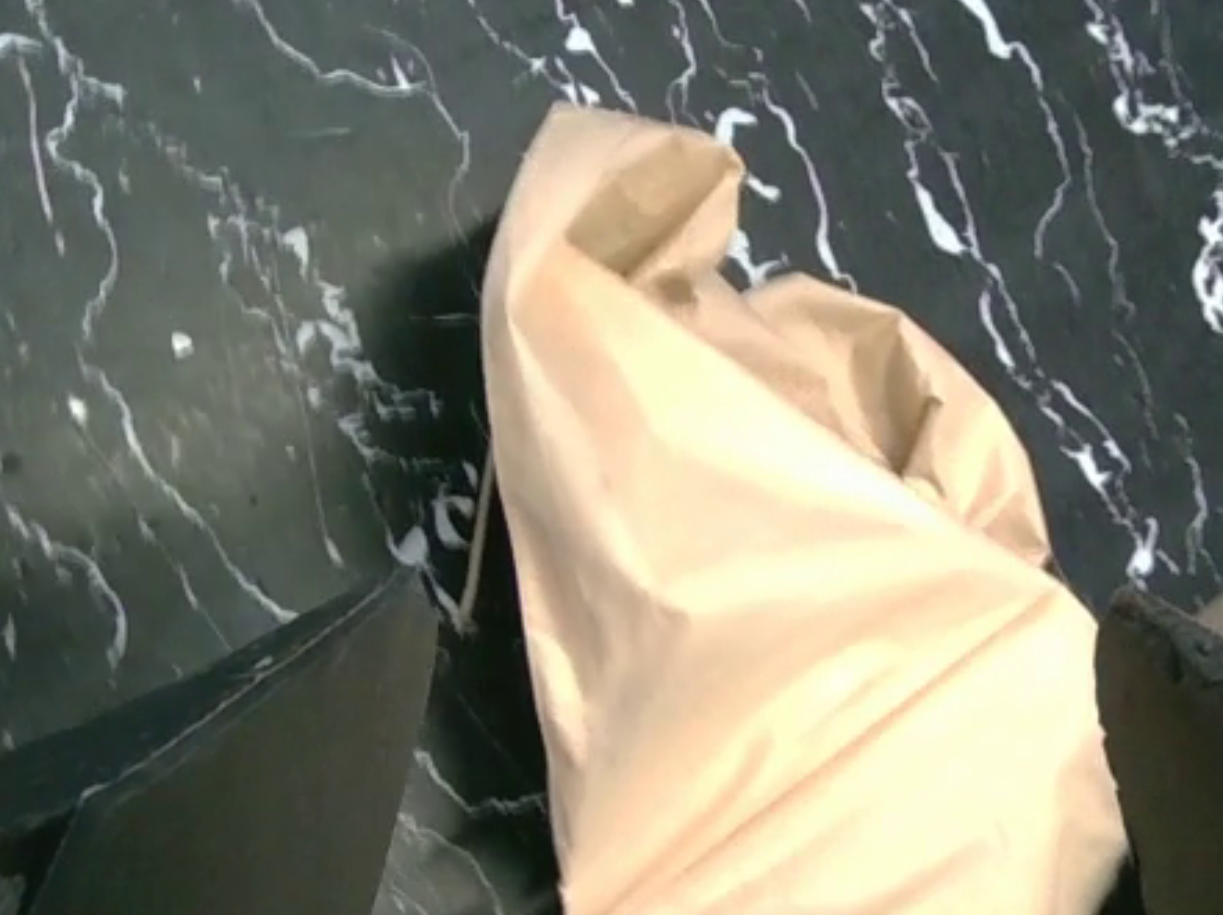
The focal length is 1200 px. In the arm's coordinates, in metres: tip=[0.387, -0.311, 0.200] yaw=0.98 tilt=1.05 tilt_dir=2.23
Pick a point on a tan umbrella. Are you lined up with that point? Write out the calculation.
Tan umbrella: at (838, 811)
Spot straight below the gripper: (512, 576)
Gap right in the picture: about 0.075 m
Gap up in the picture: about -0.052 m
Picture right, in the arm's axes = (cos(yaw), sin(yaw)) = (cos(0.98), sin(0.98)) = (0.557, 0.830)
Picture up, in the arm's axes = (-sin(yaw), cos(yaw)) = (-0.830, 0.557)
Move = gap right * picture right + gap up * picture up = 0.075 * (0.557, 0.830) + (-0.052) * (-0.830, 0.557) = (0.085, 0.033) m
Target = tip + move = (0.387, -0.311) + (0.085, 0.033) = (0.472, -0.278) m
Length of the move = sqrt(0.085^2 + 0.033^2) = 0.091 m
Lined up (within 0.02 m)? 0.091 >= 0.02, so no
